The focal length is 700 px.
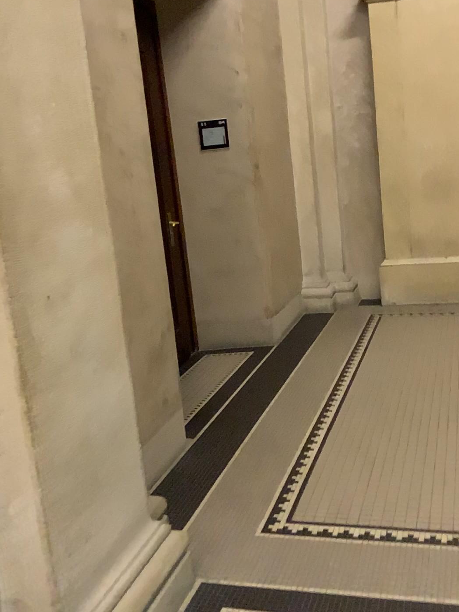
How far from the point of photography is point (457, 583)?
91.6 inches

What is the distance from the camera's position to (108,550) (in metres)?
2.19

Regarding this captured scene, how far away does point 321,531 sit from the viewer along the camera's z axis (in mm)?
2737

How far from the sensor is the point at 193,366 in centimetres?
486

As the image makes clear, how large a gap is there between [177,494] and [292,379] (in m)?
1.51

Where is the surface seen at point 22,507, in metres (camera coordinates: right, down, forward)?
(-0.53, 0.52, 1.88)

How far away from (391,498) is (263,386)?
5.17 feet

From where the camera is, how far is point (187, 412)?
157 inches

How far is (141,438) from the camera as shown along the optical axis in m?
3.14

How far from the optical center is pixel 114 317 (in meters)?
2.26

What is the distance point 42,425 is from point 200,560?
1061mm

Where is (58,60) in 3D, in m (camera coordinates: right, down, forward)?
(-0.48, -0.70, 1.97)

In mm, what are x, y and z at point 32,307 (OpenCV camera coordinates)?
(-508, 2, 1837)

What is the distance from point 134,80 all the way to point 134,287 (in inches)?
39.2

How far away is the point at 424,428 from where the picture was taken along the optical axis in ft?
11.5

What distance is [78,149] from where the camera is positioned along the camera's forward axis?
2054mm
